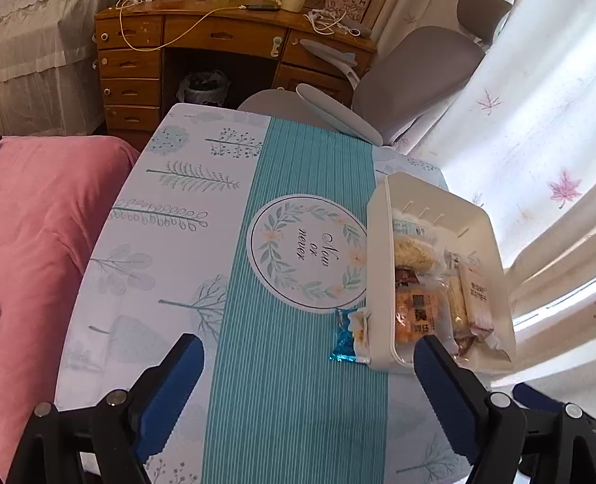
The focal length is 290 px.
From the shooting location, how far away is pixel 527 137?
41.2 centimetres

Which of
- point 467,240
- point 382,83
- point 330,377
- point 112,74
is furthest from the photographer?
point 112,74

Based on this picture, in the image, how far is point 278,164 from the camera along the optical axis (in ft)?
1.705

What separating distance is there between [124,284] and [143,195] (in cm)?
14.9

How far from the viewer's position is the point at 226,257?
39.5 cm

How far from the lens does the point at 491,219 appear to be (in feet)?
1.602

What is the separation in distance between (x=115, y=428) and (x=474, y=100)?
0.678 meters

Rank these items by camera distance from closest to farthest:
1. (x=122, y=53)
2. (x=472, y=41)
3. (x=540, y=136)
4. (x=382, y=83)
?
(x=540, y=136) → (x=472, y=41) → (x=382, y=83) → (x=122, y=53)

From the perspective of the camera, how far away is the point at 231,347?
1.093ft

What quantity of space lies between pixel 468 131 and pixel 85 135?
1.598 meters

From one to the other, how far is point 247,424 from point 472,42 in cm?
100.1

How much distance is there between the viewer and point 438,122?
1.912 feet

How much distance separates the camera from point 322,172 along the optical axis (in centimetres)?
53.8

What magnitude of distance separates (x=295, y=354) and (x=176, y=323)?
0.154 m

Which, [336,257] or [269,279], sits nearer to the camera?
[269,279]

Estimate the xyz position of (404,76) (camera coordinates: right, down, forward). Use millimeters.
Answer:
(309, -495, 723)

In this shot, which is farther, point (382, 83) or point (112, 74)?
point (112, 74)

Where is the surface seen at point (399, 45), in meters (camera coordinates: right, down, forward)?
(0.349, -0.701, 0.817)

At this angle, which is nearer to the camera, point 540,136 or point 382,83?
point 540,136

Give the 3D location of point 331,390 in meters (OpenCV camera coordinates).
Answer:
(0.041, 0.187, 0.334)

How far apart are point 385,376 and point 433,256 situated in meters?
0.183

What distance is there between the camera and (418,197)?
0.501 metres

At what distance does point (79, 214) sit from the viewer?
0.499m
